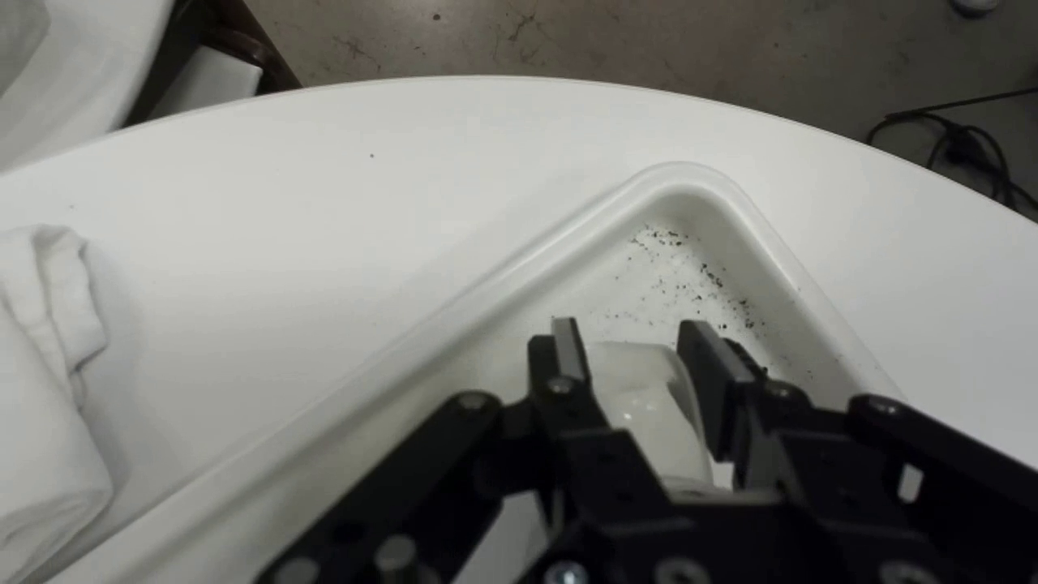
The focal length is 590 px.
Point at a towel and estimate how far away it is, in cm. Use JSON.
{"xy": [55, 481], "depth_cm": 18.8}
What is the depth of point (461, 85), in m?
0.26
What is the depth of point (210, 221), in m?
0.24
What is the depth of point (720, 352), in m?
0.15
